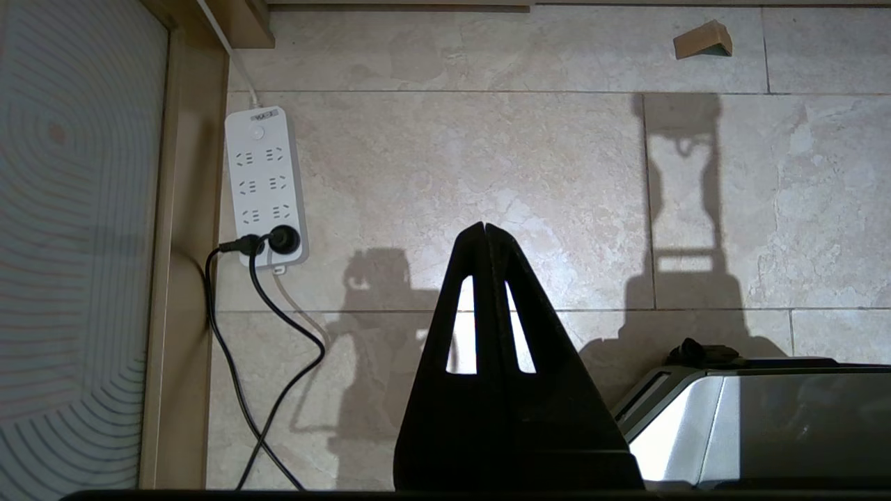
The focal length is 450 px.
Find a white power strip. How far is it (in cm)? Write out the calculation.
Location: (264, 171)
Edge pixels: (256, 109), (276, 268)
Size in pixels = sqrt((276 - 256)^2 + (268 - 109)^2) = 160 px
Actual size ≈ 22.8 cm
Distance = focal length * actual size / size in pixels = 450 * 22.8 / 160 = 64.1 cm
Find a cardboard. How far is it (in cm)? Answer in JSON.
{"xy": [704, 39], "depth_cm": 66.8}
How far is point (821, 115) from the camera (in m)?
0.691
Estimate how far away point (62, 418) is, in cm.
41.3
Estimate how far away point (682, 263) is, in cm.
66.4
